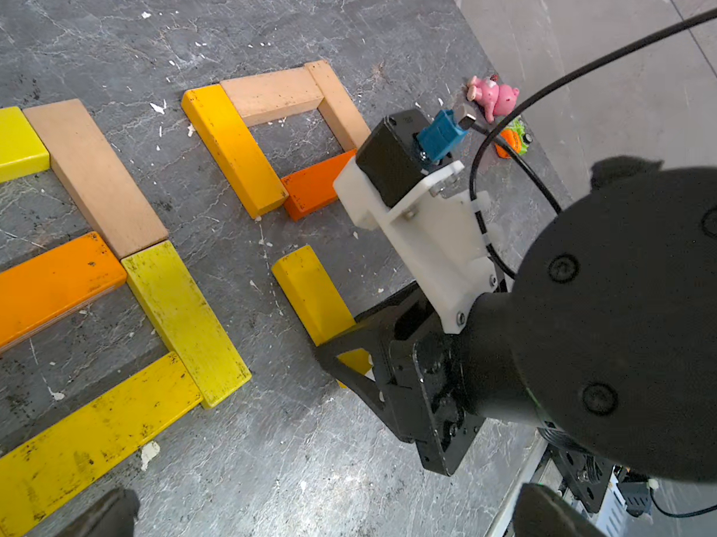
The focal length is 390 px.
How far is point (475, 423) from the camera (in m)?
0.19
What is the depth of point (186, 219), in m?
0.25
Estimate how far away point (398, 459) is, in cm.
27.6
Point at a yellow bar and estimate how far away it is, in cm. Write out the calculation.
Location: (35, 478)
Edges: (71, 414), (108, 471)
Size in pixels = √((108 − 71)² + (471 − 414)²) = 68 px
Physical size ≈ 2.9 cm
Depth = focal length × physical size ÷ size in pixels = 390 × 2.9 ÷ 68 = 16.6 cm
